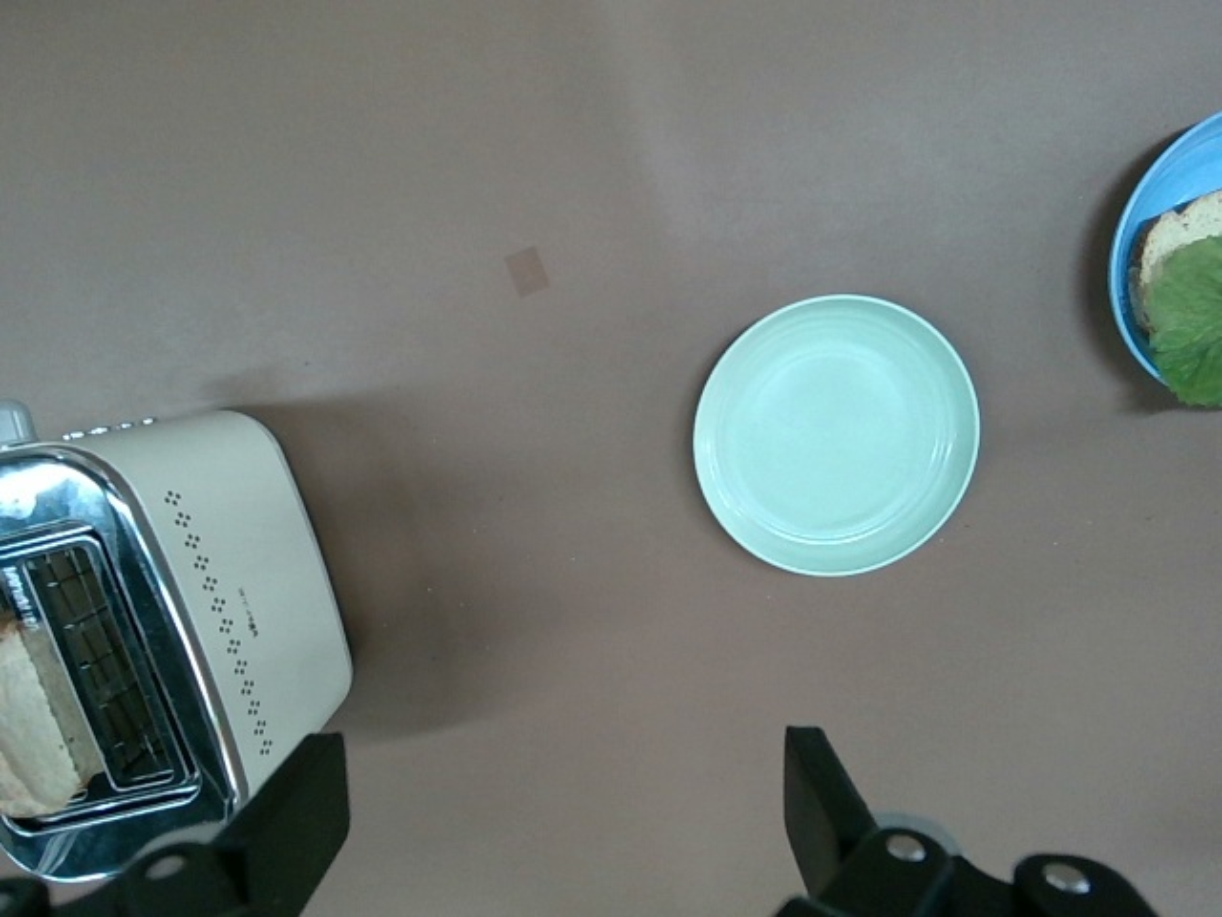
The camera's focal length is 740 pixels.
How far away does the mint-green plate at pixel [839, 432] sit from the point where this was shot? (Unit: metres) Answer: 0.530
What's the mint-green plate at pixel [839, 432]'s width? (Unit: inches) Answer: 8.0
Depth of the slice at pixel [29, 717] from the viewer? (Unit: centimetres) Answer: 39.0
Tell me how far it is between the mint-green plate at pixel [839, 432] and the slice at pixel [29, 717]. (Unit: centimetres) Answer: 51.6
